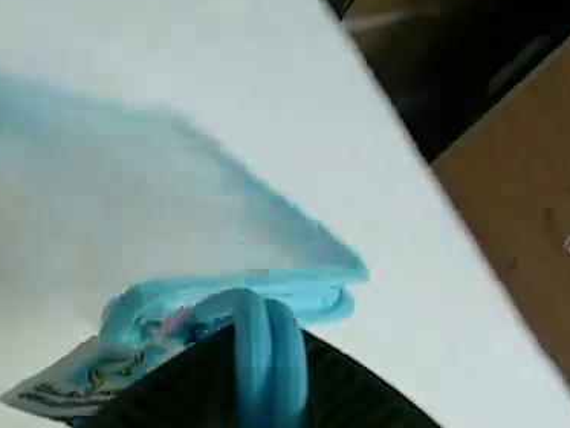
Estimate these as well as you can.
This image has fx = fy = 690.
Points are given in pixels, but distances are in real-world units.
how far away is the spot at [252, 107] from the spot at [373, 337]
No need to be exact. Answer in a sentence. The spot at [373, 337] and the spot at [252, 107] sit about 176 millimetres from each other.
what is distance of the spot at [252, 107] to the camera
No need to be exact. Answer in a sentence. Relative to the camera, the spot at [252, 107] sits at a depth of 478 millimetres.
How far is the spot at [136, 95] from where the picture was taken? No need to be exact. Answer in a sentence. The distance from the camera to the spot at [136, 95] is 438 millimetres.
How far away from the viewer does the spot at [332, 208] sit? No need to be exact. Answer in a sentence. From the viewpoint of this photo, the spot at [332, 208] is 468 millimetres away.
